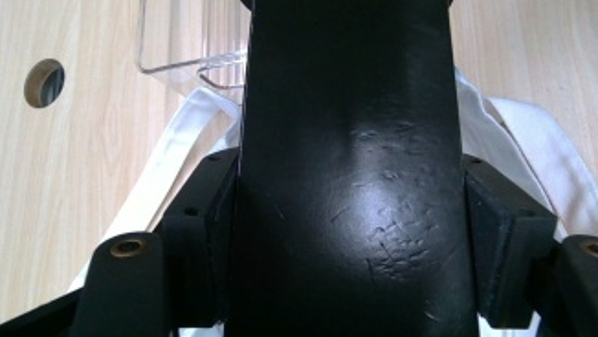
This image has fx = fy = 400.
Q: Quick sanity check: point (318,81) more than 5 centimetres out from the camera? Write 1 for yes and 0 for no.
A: 1
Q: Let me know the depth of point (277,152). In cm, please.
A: 9 centimetres
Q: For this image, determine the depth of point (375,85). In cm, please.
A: 9 centimetres
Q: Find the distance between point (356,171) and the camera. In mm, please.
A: 89 millimetres
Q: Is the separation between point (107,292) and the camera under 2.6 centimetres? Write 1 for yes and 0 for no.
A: 0
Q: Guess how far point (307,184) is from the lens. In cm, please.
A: 9 centimetres
